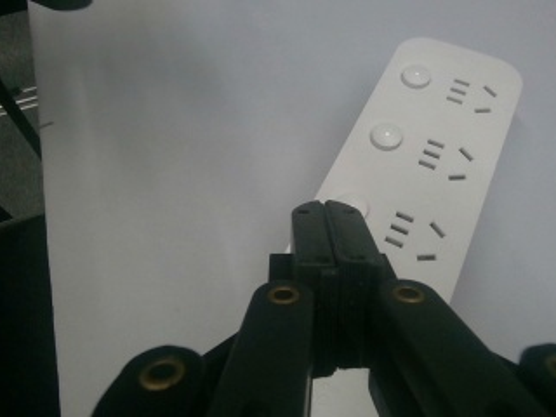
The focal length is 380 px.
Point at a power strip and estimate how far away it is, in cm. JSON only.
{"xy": [412, 169], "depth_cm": 17.4}
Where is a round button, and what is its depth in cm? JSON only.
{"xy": [414, 75], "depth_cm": 19.7}
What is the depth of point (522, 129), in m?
0.219
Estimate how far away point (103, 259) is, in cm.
19.5
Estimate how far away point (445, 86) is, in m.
0.194
